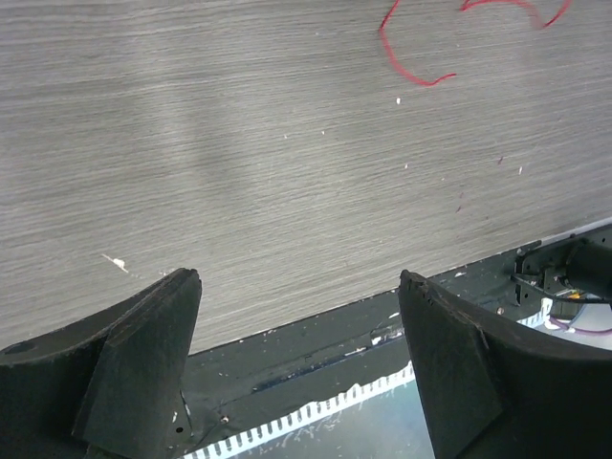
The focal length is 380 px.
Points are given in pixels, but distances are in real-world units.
As the crow flies, the spot at pixel (592,123) to the spot at pixel (84,101) is 21 in.
The distance between the lens and the spot at pixel (592,123) is 18 in.
From the lens, the spot at pixel (474,390) is about 3 in away.
Measured from the camera, the closer of the spot at pixel (182,13) and the spot at pixel (572,193) is the spot at pixel (182,13).
The actual distance between the spot at pixel (421,134) and the spot at pixel (474,390) is close to 12 in.
The Euclidean distance from the spot at pixel (572,193) to the spot at pixel (215,385) measures 19 in.
Looking at the spot at pixel (215,385) and the spot at pixel (84,101), the camera sits closer to the spot at pixel (84,101).
